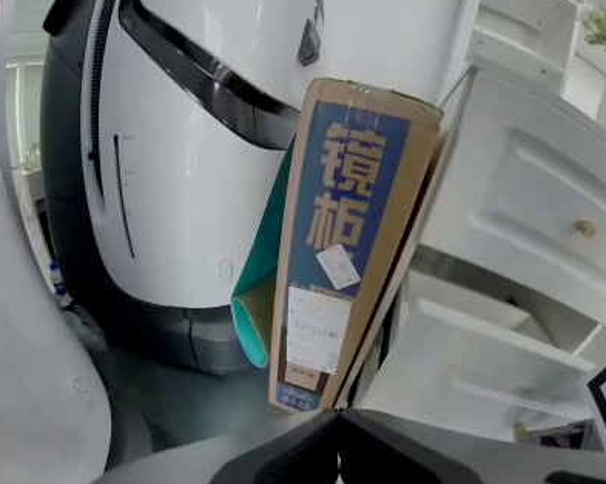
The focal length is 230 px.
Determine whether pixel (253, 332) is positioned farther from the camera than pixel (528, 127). yes
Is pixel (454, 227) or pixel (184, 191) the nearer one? pixel (454, 227)
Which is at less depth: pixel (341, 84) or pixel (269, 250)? pixel (341, 84)
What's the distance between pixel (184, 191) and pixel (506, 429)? 58.7 cm
